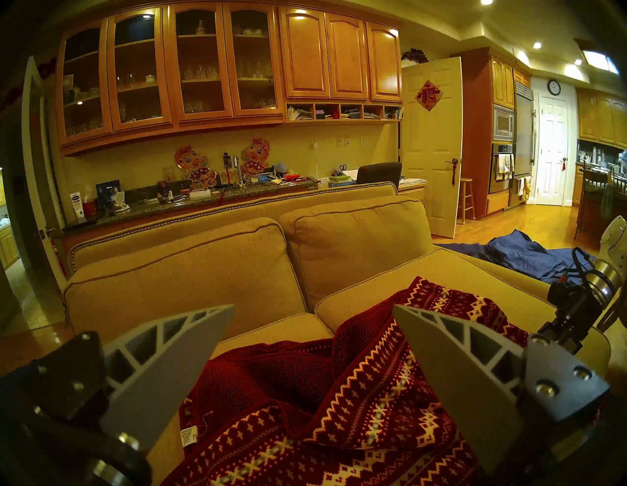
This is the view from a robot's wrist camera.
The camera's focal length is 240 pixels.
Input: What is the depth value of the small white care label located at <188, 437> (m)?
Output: The depth is 0.31 m.
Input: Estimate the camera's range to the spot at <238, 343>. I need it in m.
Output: Maybe 0.55 m.
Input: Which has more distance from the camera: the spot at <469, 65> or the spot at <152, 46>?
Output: The spot at <469, 65> is farther.
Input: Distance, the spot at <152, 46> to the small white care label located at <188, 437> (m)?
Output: Estimated: 2.15 m.
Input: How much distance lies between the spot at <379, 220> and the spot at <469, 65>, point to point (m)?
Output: I'd say 3.49 m.
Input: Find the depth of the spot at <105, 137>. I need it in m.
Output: Somewhere near 1.35 m.
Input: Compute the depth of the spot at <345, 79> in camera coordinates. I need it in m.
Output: I'd estimate 2.01 m.
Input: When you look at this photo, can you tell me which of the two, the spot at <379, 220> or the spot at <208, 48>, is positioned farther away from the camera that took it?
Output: Farther: the spot at <208, 48>
